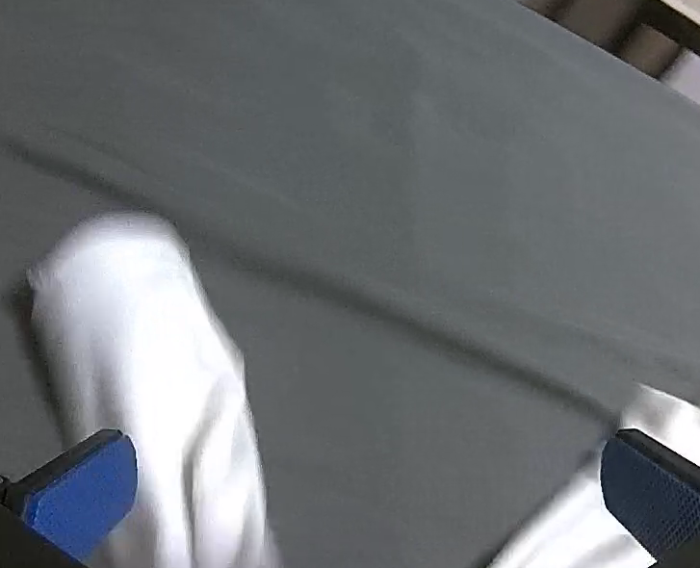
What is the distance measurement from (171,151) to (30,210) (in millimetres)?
74

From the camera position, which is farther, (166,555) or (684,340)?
(684,340)

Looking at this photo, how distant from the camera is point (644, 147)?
1.677 feet

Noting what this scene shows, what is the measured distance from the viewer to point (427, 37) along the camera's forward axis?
18.59 inches

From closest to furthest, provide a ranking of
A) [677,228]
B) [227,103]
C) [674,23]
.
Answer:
[227,103] < [677,228] < [674,23]

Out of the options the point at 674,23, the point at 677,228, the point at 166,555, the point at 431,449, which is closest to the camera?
the point at 166,555

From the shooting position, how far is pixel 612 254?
0.399 meters

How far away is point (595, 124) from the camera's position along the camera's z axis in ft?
1.641

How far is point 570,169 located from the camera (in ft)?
1.440

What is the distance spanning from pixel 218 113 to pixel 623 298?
9.50 inches

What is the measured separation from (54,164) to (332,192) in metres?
0.130

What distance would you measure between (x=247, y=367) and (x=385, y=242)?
10.1 cm

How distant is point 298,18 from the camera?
1.385ft

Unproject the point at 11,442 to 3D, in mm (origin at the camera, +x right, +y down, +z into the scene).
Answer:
(-108, 51, 203)

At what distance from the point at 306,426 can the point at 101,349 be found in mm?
78

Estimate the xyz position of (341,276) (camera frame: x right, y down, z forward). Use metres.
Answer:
(-0.004, -0.003, 0.305)

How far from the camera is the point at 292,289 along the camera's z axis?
0.950 ft

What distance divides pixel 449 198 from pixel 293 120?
3.59 inches

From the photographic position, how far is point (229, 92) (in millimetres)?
350

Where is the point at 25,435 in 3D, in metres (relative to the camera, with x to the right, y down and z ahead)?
(-0.104, 0.050, 0.207)

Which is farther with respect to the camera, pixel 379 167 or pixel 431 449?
pixel 379 167

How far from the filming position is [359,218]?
331 mm

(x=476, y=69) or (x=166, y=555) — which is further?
(x=476, y=69)
